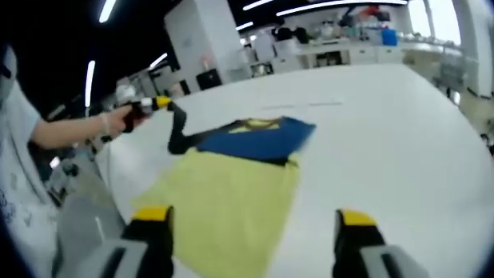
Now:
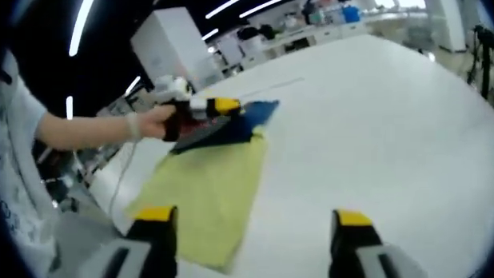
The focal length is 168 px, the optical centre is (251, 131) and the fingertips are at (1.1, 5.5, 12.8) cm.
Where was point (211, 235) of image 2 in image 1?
[235, 260]
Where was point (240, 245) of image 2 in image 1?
[264, 277]
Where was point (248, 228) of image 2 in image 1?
[274, 261]
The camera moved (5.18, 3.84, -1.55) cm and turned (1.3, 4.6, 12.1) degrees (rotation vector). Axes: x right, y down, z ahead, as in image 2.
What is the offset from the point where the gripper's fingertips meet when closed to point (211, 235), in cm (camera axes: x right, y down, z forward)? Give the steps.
In image 1: (235, 260)
Lens distortion: too large to triangulate
Depth by eye ~ 18.6 cm
Right of the camera ~ -5.3 cm
Down from the camera ~ 13.6 cm
Offset = (right, down, depth) - fingertips = (-5.3, 13.6, 18.6) - (1.1, 5.5, 12.8) = (-6.4, 8.1, 5.8) cm
Between the fingers? no
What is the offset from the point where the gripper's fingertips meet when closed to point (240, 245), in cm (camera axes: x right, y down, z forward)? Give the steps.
In image 1: (264, 277)
Lens distortion: too large to triangulate
Depth by eye ~ 16.1 cm
Right of the camera ~ -1.3 cm
Down from the camera ~ 13.1 cm
Offset = (right, down, depth) - fingertips = (-1.3, 13.1, 16.1) - (1.1, 5.5, 12.8) = (-2.4, 7.6, 3.3) cm
Between the fingers? no
